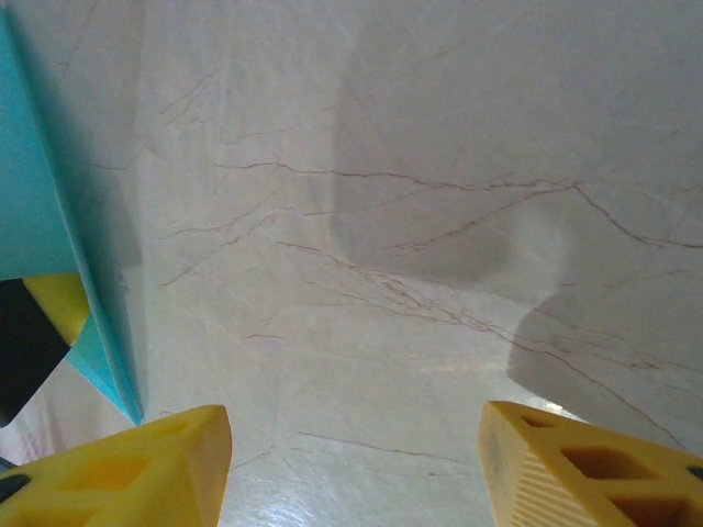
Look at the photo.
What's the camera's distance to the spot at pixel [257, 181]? It's 13.3 cm away.
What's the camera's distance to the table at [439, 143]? It's 9.7 cm away.
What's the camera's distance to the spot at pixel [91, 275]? It's 21.6 cm away.
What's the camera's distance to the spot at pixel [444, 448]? It's 12.0 cm away.
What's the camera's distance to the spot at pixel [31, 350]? It's 17.4 cm away.
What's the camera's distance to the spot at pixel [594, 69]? It's 7.7 cm away.
